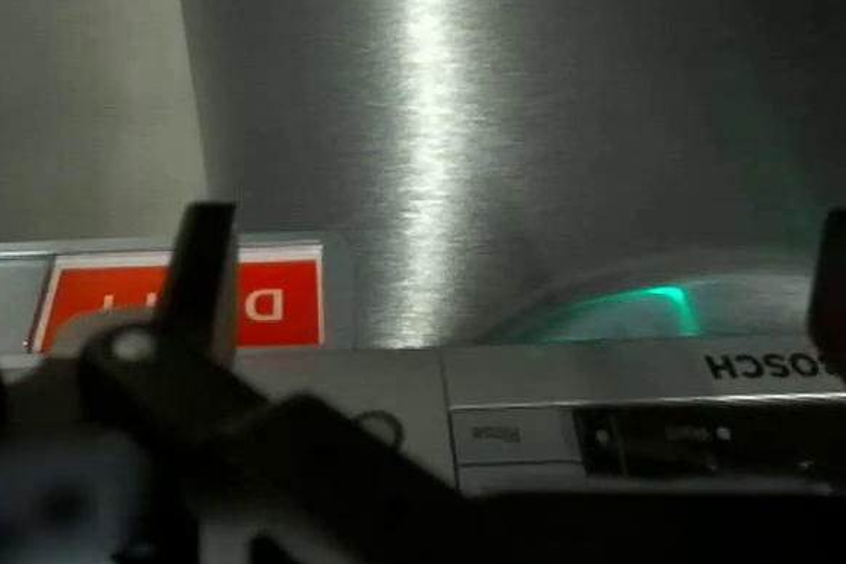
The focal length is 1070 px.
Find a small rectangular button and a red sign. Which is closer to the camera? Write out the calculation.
Small rectangular button: pixel (506, 436), depth ≈ 25.2 cm
Red sign: pixel (103, 282), depth ≈ 30.8 cm
Compare the depths: 25.2 < 30.8
Answer: small rectangular button
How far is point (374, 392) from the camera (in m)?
0.263
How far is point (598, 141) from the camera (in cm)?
37.5
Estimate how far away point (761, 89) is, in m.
0.402
